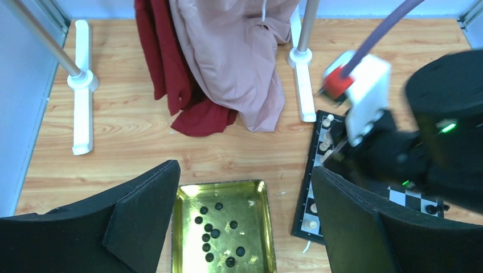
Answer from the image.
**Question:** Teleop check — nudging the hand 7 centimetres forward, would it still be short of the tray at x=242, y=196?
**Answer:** yes

